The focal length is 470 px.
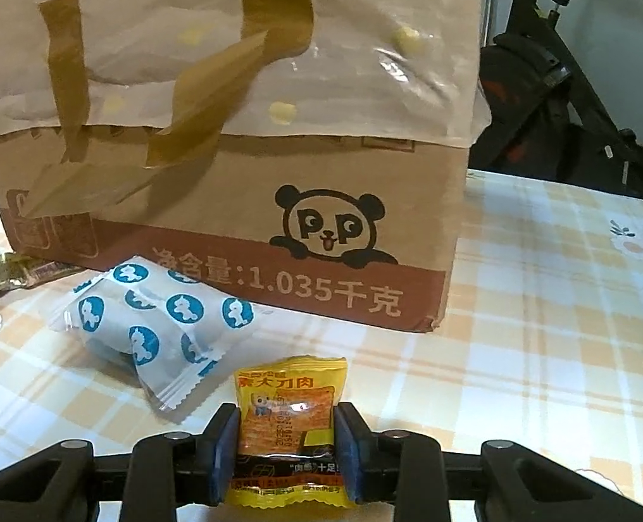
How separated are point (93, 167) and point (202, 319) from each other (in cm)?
8.2

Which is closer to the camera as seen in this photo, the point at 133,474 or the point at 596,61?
the point at 133,474

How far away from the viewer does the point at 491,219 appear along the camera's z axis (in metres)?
0.319

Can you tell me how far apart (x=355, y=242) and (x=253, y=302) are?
0.066 meters

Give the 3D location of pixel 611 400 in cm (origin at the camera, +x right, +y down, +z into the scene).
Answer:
(12.7, 5.7, 17.0)

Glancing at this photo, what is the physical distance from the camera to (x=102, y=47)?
18.2 centimetres

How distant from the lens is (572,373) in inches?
7.33

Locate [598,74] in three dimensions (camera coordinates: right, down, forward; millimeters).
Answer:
(832, -567, 1158)

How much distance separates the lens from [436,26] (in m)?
0.144

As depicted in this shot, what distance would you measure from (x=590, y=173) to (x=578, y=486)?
1169mm

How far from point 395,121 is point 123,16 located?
0.124 m

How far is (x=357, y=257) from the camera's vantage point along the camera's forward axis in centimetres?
20.1

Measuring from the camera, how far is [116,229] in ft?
0.782

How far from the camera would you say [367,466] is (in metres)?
0.090

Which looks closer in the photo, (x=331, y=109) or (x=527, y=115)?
(x=331, y=109)

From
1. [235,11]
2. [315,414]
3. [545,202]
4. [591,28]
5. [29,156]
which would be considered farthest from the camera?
[591,28]

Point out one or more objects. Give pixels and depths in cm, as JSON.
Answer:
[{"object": "big cardboard box", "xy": [226, 103], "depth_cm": 17.5}, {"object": "table", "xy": [605, 356], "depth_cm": 19.4}, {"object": "small yellow snack packet", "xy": [289, 419], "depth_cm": 13.8}]

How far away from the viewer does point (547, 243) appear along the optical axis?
0.289m
